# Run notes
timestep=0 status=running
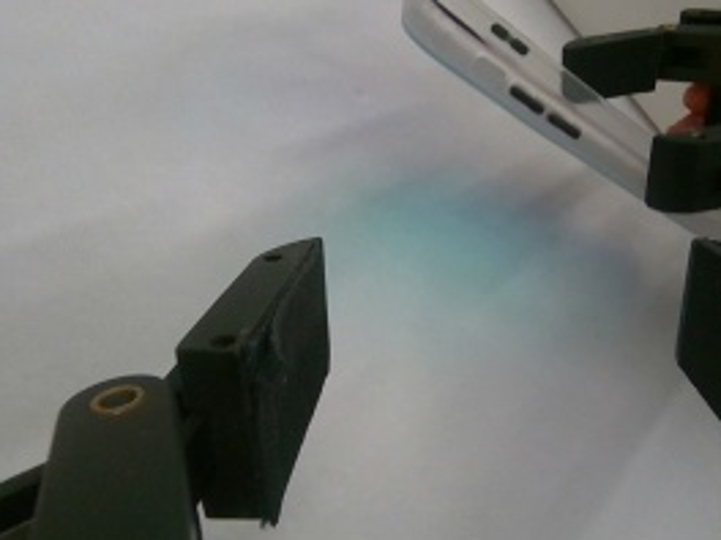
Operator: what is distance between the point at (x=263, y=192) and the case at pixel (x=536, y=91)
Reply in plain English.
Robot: The 3D distance between the point at (x=263, y=192) and the case at pixel (x=536, y=91) comes to 3.9 inches.
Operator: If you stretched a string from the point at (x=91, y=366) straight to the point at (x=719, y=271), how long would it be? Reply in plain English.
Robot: The real-world distance between the point at (x=91, y=366) and the point at (x=719, y=271) is approximately 5.8 inches.
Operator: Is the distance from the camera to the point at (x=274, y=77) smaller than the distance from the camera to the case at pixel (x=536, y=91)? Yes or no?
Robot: No.
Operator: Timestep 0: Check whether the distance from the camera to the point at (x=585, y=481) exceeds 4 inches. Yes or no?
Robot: Yes.
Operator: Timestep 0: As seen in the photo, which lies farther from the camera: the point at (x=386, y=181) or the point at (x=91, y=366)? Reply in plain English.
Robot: Of the point at (x=386, y=181) and the point at (x=91, y=366), the camera is farther from the point at (x=386, y=181).
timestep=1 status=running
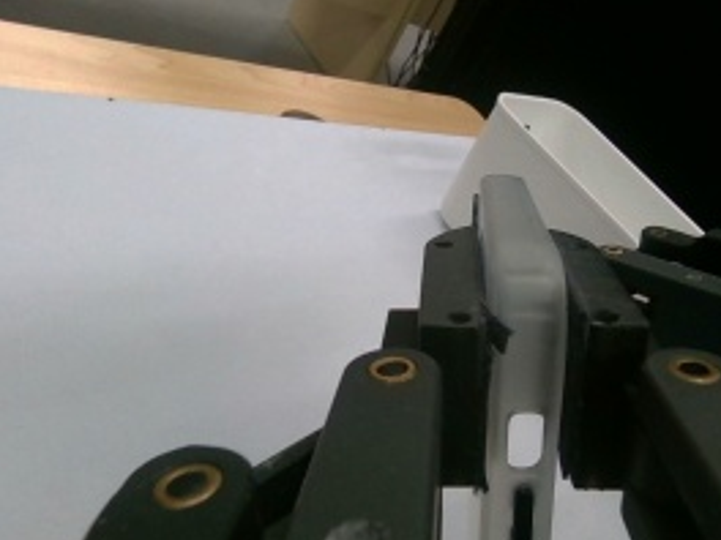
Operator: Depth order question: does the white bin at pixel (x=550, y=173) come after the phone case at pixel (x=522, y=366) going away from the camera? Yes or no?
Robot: Yes.
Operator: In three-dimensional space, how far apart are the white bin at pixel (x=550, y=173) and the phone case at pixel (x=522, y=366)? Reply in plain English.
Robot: Measured point to point, the white bin at pixel (x=550, y=173) and the phone case at pixel (x=522, y=366) are 11.0 inches apart.
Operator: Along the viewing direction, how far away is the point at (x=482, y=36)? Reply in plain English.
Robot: The camera is separated from the point at (x=482, y=36) by 57.8 inches.
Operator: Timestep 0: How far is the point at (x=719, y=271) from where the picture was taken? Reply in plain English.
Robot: The z-distance from the camera to the point at (x=719, y=271) is 3.5 inches.
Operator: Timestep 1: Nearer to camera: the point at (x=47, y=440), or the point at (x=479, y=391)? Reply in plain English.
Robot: Of the point at (x=47, y=440) and the point at (x=479, y=391), the shallower in depth is the point at (x=479, y=391).
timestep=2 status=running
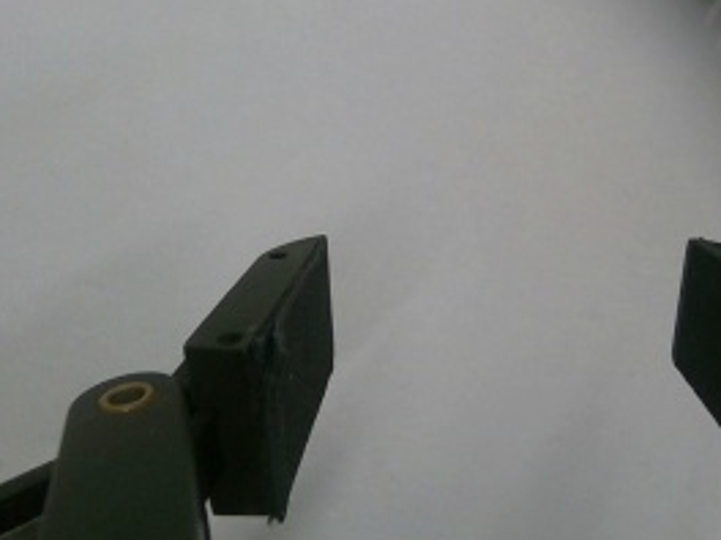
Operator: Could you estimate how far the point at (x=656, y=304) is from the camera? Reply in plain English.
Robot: From the viewpoint of this photo, the point at (x=656, y=304) is 8.3 inches away.
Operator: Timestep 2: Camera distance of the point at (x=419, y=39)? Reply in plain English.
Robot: The point at (x=419, y=39) lies at roughly 9.3 inches from the camera.
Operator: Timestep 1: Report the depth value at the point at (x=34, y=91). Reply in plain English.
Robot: The depth at the point at (x=34, y=91) is 13.2 inches.
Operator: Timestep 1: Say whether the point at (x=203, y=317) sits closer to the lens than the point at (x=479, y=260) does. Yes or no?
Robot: No.
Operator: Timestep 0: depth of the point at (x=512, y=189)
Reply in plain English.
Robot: The range from the camera to the point at (x=512, y=189) is 10.6 inches.
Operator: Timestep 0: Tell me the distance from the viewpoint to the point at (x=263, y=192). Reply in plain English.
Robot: The photo places the point at (x=263, y=192) at a depth of 8.2 inches.
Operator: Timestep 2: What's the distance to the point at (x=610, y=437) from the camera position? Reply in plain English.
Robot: The z-distance from the camera to the point at (x=610, y=437) is 7.1 inches.
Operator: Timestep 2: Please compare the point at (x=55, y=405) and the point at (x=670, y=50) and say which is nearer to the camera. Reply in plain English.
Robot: The point at (x=55, y=405) and the point at (x=670, y=50) differ in depth, and the closer of them is the point at (x=55, y=405).
